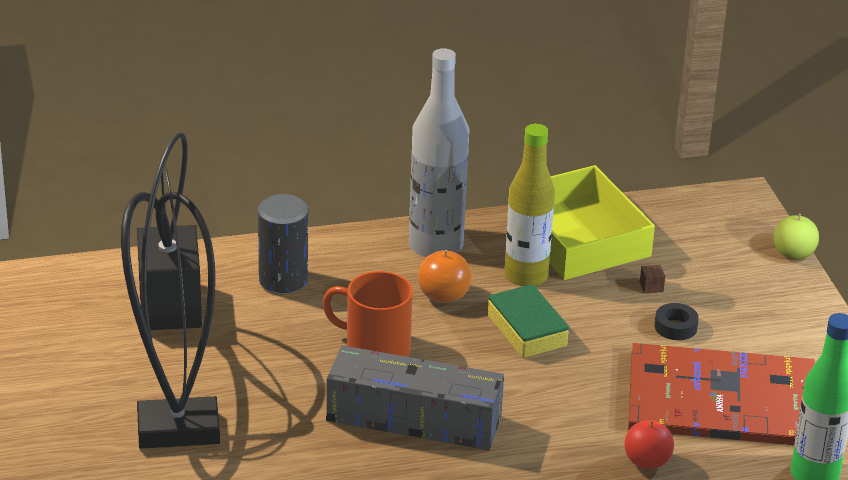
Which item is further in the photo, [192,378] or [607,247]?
[607,247]

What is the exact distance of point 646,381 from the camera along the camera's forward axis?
111.58 inches

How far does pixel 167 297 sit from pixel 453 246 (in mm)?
416

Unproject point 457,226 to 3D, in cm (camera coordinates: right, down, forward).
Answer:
(4.6, -1.8, 304.4)

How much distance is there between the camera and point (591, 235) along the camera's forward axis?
122.53 inches

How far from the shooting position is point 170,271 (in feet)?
9.375

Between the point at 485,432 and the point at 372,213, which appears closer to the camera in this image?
the point at 485,432

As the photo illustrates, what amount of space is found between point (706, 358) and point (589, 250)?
244 mm

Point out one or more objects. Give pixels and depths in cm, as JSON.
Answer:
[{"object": "cube", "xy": [652, 279], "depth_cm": 299.8}, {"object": "can", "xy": [283, 243], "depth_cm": 293.0}]

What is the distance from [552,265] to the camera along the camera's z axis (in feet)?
10.010

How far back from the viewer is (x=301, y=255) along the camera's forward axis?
2.956 m

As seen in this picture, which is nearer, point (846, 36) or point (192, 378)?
point (192, 378)

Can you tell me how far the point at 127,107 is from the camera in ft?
16.753

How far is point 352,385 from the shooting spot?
2.729 metres

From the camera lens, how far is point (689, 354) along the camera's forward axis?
2.882m

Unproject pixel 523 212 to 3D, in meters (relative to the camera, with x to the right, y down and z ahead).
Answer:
(0.131, -0.036, 2.948)

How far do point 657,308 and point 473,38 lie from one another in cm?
250.3

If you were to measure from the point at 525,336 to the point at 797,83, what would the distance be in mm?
2579
